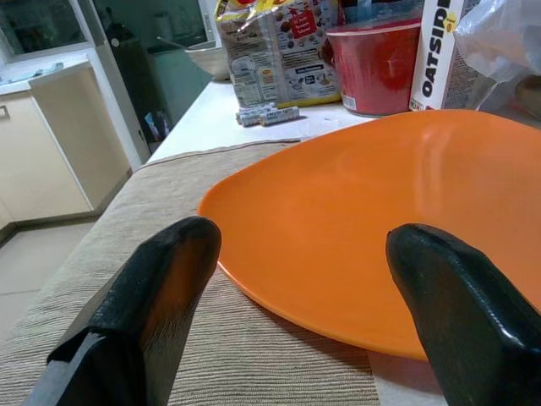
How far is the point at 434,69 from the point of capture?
0.282m

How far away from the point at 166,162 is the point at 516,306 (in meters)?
0.321

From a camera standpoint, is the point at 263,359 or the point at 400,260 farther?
the point at 263,359

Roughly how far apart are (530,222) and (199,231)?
0.549 feet

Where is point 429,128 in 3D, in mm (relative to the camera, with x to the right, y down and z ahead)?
(127, -61, 272)

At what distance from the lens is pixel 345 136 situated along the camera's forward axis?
0.945ft

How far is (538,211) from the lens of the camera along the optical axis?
173mm

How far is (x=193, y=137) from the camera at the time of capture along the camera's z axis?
39.2 centimetres

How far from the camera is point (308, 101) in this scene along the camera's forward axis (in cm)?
41.9

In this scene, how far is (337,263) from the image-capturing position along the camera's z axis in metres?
0.169

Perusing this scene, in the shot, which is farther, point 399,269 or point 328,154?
point 328,154

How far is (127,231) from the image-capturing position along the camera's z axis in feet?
0.776

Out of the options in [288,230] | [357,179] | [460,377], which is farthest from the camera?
[357,179]

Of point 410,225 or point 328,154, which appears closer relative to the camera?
point 410,225

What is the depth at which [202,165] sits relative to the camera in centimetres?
31.6

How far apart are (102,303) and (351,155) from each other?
23.4cm

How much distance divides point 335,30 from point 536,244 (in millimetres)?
275

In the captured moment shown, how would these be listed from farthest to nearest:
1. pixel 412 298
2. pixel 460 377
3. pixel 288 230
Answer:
1. pixel 288 230
2. pixel 412 298
3. pixel 460 377

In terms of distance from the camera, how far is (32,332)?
168mm

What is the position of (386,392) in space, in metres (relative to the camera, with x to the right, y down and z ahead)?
(0.039, 0.065, 0.116)

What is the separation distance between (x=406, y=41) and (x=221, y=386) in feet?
1.005

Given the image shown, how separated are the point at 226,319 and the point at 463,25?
0.758ft

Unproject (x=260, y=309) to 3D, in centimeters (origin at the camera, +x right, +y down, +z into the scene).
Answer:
(-0.6, 4.9, 15.6)
